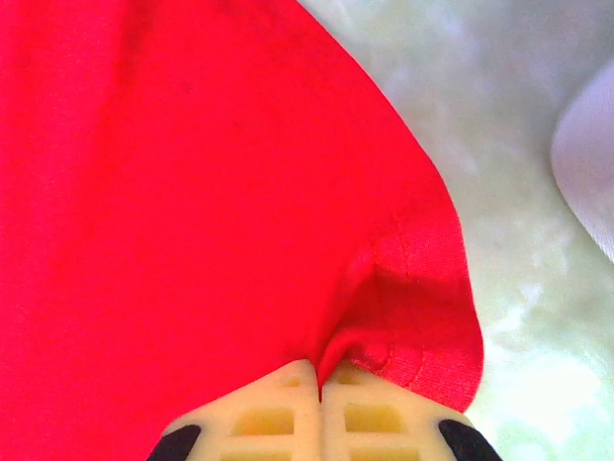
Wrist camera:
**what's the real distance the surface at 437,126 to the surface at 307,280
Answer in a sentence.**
A string stretched from the surface at 437,126 to the surface at 307,280 would measure 8.7 centimeters.

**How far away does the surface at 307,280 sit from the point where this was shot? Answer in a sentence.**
The camera sees the surface at 307,280 at a depth of 17.0 centimeters.

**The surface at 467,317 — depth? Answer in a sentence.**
By my estimate, the surface at 467,317 is 15.6 centimeters from the camera.

